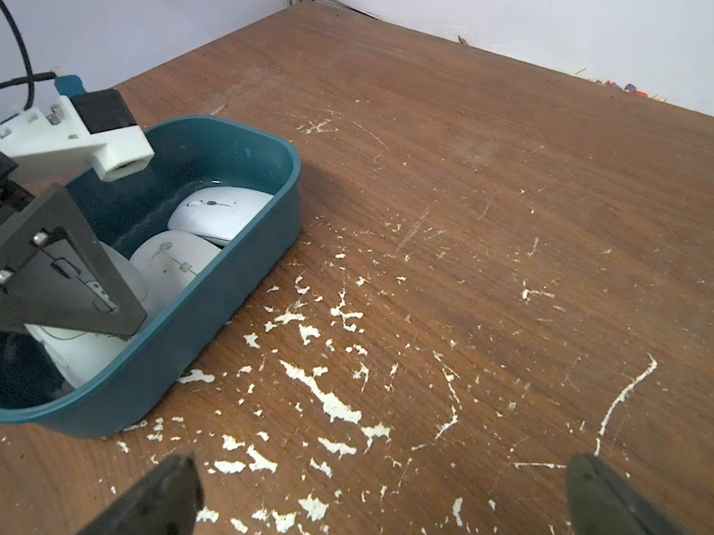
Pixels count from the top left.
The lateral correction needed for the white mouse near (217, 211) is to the left.
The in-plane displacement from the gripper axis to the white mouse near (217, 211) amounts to 5.1 inches left and 1.0 inches down.
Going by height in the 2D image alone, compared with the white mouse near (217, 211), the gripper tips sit lower.
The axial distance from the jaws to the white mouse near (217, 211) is 9.8 inches.
